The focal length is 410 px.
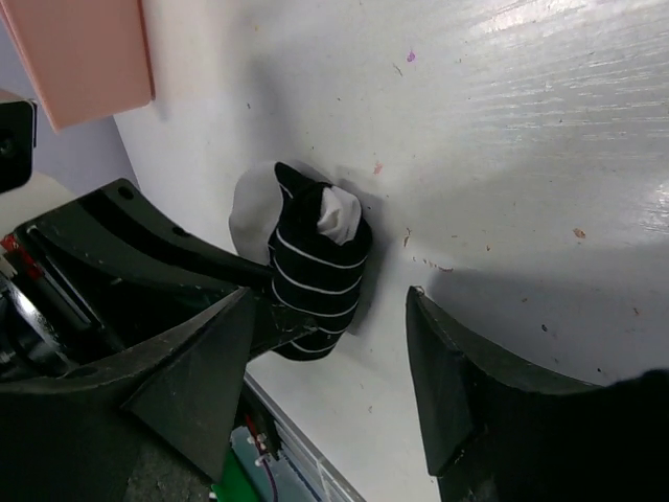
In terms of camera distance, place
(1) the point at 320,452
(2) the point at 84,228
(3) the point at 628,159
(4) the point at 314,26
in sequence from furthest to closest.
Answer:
1. (1) the point at 320,452
2. (2) the point at 84,228
3. (4) the point at 314,26
4. (3) the point at 628,159

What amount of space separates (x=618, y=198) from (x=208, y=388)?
10.3cm

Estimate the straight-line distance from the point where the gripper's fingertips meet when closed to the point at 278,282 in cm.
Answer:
4.0

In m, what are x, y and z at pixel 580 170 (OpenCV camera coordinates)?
(0.053, -0.018, 0.092)

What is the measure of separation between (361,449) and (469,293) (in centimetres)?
18.0

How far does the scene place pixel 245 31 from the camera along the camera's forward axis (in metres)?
0.192

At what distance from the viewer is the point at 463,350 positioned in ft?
0.292

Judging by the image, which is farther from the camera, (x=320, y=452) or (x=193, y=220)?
(x=193, y=220)

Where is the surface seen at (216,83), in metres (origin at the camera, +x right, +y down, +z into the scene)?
(-0.075, -0.099, 0.243)

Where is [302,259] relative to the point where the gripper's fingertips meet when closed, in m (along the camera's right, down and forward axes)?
(-0.011, -0.014, 0.017)

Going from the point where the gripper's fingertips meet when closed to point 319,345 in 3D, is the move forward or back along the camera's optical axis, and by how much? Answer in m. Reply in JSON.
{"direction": "forward", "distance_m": 0.048}

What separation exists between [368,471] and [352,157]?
0.216 m

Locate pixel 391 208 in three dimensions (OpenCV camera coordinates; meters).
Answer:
(0.018, -0.015, 0.152)

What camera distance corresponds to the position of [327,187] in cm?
16.8

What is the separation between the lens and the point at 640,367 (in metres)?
0.097

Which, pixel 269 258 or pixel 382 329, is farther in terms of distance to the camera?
pixel 269 258

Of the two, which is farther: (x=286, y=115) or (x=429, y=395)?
(x=286, y=115)

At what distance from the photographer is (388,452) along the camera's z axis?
0.233 meters

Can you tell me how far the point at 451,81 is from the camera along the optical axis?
11.1cm

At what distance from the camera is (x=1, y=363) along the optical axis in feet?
0.650

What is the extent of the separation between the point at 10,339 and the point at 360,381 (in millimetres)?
174

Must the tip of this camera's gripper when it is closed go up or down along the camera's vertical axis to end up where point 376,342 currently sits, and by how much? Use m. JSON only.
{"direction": "down", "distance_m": 0.027}

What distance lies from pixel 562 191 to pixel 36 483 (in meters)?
0.110

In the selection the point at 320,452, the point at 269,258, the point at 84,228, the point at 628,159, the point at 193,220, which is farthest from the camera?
the point at 193,220

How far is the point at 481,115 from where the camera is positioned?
0.351 ft

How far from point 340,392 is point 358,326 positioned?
0.251 ft

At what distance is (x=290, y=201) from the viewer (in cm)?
17.2
